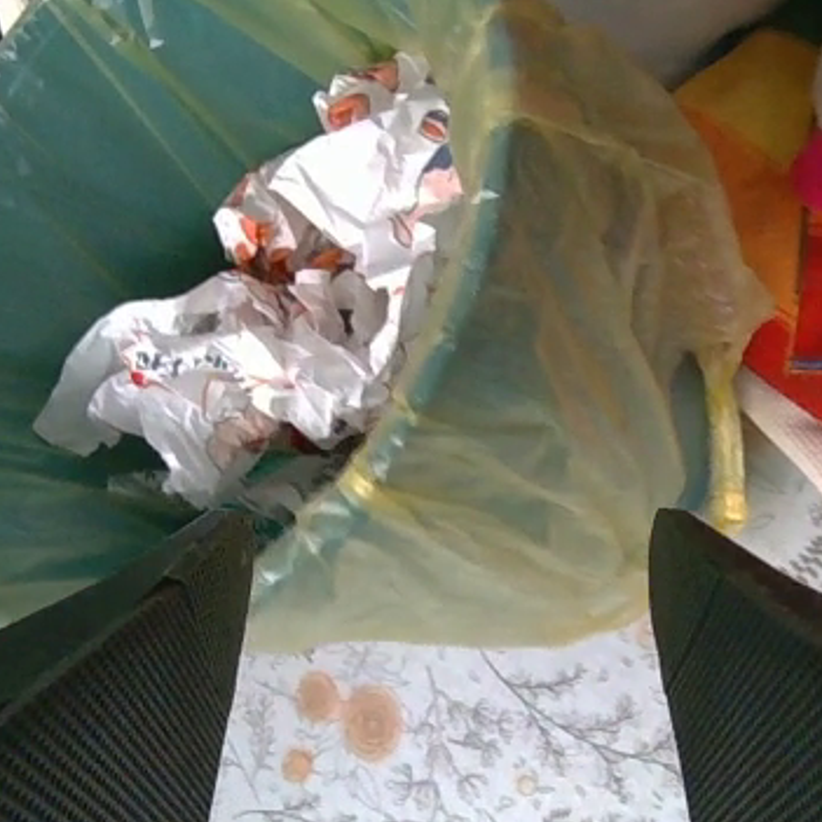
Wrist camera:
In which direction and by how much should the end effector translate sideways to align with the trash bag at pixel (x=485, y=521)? It comes to 1.0 centimetres right.
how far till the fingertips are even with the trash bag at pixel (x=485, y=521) Approximately 4.3 centimetres.
